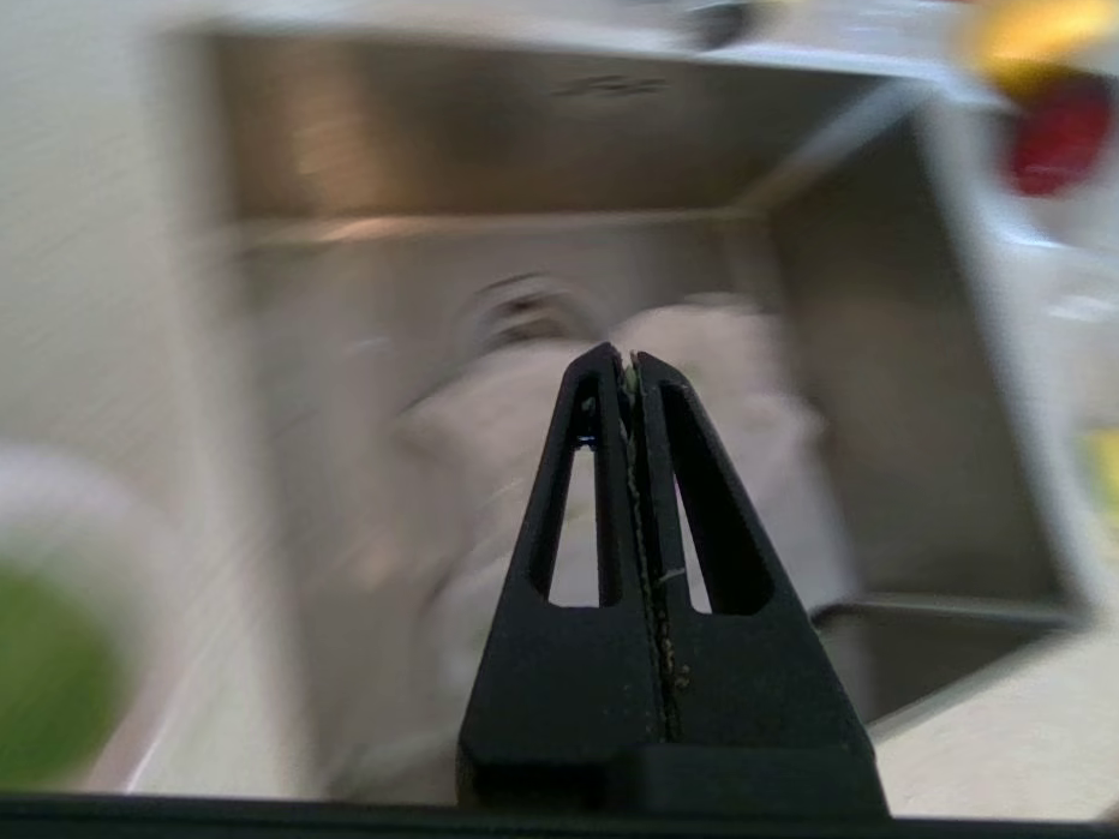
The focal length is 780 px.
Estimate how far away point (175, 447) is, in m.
0.28
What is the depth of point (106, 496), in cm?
27.0
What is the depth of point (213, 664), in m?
0.27
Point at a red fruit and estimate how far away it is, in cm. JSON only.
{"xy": [1064, 129], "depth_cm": 51.5}
